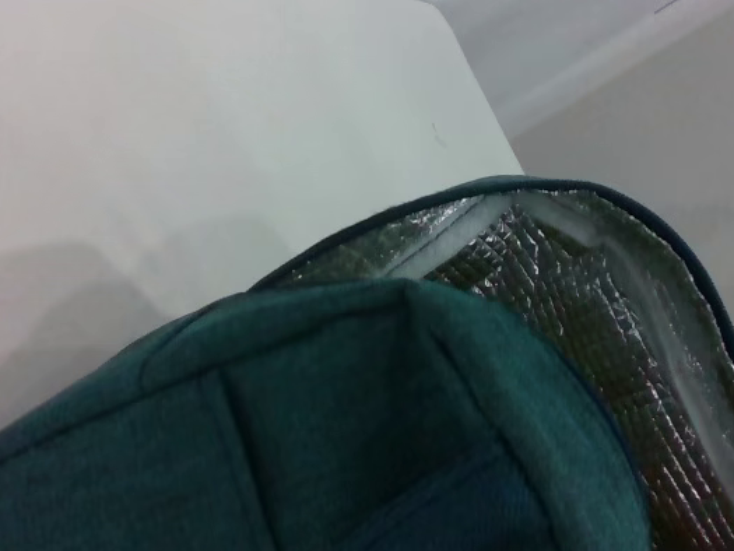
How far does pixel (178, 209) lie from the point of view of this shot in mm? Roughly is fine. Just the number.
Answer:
394
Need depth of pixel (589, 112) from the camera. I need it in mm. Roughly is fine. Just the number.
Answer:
1434
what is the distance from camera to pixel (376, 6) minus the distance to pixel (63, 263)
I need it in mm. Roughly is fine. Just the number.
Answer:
365
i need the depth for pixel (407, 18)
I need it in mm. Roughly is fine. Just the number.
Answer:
738
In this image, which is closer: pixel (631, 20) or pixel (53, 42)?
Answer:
pixel (53, 42)
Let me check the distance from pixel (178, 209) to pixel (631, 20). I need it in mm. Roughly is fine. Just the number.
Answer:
910
